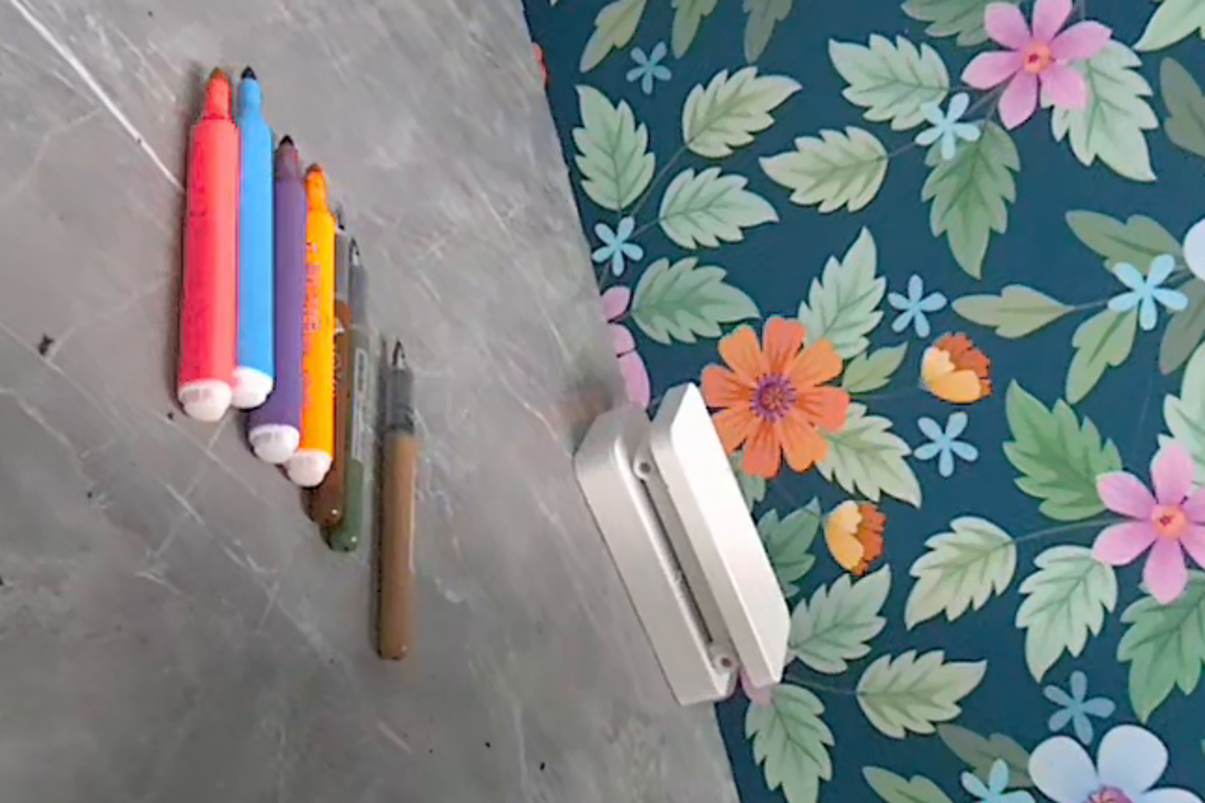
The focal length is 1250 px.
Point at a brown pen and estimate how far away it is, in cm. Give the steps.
Position in the image: (395, 419)
Endpoints: (396, 346), (396, 660)
Span in pixels = 660 − 346 = 314 px
Real span ≈ 11.9 cm
Distance = focal length × real span ÷ span in pixels = 1250 × 11.9 ÷ 314 = 47.4 cm
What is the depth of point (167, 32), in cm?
41.0
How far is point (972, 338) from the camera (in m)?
0.70
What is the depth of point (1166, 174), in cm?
65.1
